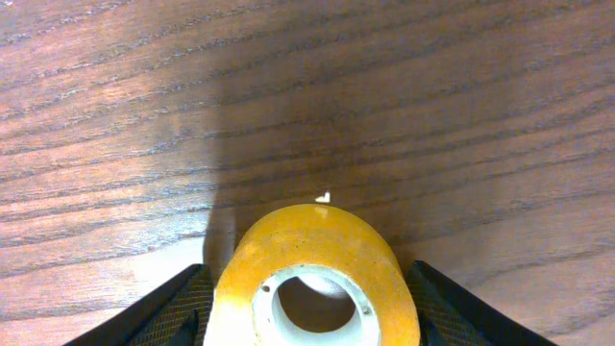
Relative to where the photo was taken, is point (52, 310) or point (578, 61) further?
point (52, 310)

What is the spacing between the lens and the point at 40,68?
0.09 meters

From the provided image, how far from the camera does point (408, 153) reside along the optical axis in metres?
0.09

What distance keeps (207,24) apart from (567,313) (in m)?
0.14

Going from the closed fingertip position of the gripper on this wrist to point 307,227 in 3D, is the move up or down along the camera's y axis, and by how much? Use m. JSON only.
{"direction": "up", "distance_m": 0.021}

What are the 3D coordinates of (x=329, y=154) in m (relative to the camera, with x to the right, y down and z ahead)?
(0.007, -0.005, 0.091)

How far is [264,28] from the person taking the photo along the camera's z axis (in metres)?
0.09

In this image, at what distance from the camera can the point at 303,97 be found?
8.8 centimetres

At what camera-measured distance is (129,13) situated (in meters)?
0.09

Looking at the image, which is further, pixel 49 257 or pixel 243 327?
pixel 49 257

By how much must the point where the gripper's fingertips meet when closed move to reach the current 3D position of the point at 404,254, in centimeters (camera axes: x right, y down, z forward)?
(3.1, -0.9, 0.1)

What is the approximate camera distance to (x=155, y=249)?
0.328 feet

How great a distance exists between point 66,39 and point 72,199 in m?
0.05

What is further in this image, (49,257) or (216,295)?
(49,257)

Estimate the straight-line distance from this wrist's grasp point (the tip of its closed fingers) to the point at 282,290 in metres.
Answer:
0.009

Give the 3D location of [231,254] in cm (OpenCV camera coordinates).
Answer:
(-2.3, 2.6, 9.9)

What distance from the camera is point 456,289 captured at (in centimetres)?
7.6

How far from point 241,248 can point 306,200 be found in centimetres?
2.4

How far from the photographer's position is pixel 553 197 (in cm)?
9.1

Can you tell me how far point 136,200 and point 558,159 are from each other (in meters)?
0.13

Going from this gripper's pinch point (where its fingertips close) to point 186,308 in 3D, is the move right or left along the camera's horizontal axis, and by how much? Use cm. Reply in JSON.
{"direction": "left", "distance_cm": 3.0}

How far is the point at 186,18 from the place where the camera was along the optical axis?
86mm

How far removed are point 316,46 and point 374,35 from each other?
1.6 cm

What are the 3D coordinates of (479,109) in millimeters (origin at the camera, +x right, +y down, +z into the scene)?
(49, -18, 87)

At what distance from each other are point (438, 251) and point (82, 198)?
113 mm
